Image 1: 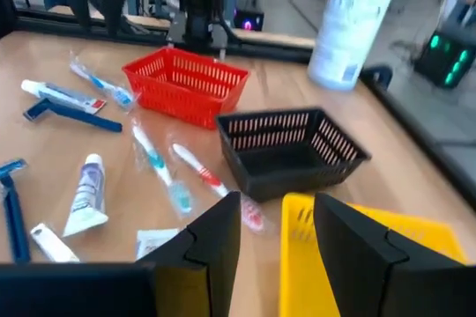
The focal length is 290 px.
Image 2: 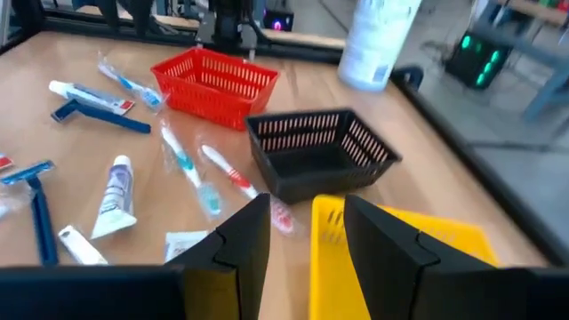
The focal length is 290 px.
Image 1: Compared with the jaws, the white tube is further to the left in the image.
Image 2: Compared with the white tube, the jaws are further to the right in the image.
